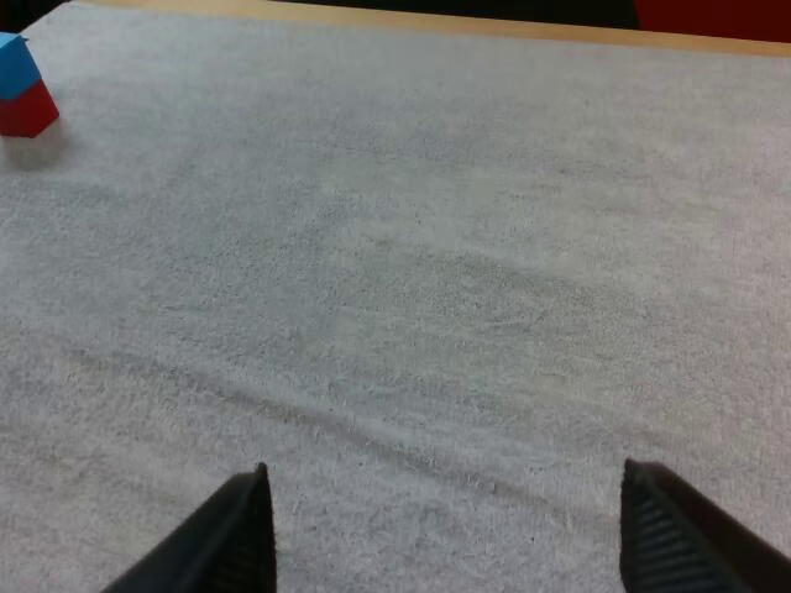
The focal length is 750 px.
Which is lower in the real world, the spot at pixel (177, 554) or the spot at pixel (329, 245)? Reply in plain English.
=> It's the spot at pixel (329, 245).
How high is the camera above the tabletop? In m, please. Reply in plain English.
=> It's 0.324m up.
